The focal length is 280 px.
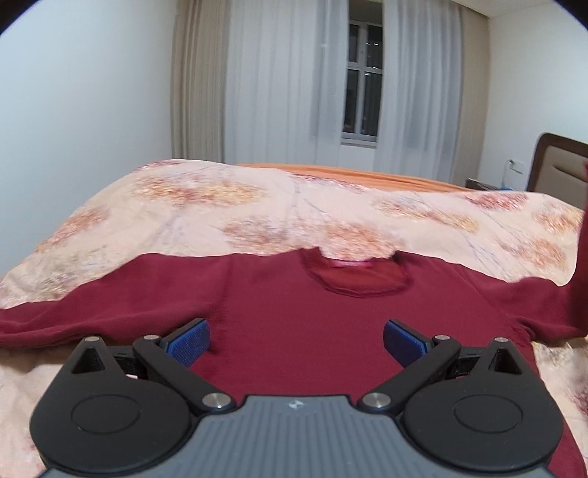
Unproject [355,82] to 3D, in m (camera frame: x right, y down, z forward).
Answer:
(0.695, -2.041, 2.713)

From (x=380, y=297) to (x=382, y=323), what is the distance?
46 mm

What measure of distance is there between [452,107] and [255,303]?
9.414 feet

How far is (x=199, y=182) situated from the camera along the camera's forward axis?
571 millimetres

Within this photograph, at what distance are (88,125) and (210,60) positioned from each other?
1.389m

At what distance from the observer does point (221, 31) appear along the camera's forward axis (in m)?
1.829

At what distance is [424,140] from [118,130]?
266.7 cm

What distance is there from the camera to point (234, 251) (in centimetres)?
38.5

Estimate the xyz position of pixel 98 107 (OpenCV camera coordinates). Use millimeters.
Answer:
(-1260, -935, 1198)

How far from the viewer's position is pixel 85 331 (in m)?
0.181

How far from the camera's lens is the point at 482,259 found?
1.354 feet

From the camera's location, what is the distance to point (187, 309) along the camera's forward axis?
0.247 m

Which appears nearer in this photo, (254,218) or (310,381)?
(310,381)

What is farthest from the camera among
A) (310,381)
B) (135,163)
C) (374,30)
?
(374,30)

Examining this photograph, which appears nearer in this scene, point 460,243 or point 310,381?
point 310,381

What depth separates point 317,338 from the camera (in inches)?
10.01

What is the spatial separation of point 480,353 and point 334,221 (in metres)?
0.431

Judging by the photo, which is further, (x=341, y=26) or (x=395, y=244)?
(x=341, y=26)

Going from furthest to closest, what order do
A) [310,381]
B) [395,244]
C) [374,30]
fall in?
[374,30]
[395,244]
[310,381]

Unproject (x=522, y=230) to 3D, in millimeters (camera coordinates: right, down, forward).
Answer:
(601, -66, 538)

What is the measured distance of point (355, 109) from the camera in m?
2.870

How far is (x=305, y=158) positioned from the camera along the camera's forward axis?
8.080ft

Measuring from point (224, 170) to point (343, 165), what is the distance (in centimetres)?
206.5
